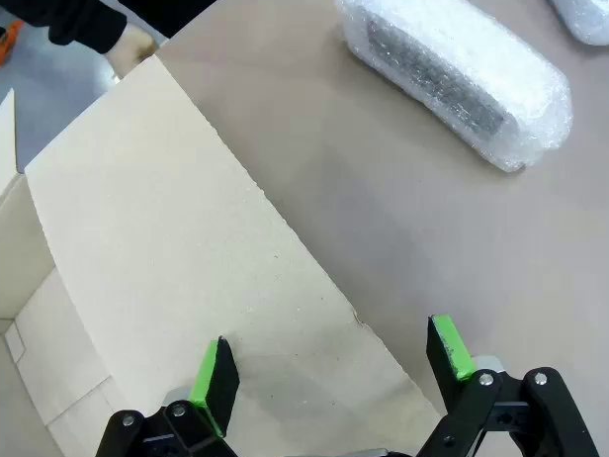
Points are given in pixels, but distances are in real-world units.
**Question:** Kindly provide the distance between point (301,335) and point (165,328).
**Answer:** 6.3 cm

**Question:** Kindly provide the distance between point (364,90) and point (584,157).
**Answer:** 18.9 cm

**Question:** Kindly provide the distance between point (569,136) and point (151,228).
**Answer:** 30.1 cm

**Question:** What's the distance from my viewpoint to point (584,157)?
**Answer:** 22.0 cm

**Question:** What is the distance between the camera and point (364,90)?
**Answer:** 26.1 cm

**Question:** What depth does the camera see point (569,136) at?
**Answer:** 22.4 cm

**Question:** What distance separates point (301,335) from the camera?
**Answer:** 13.4 cm

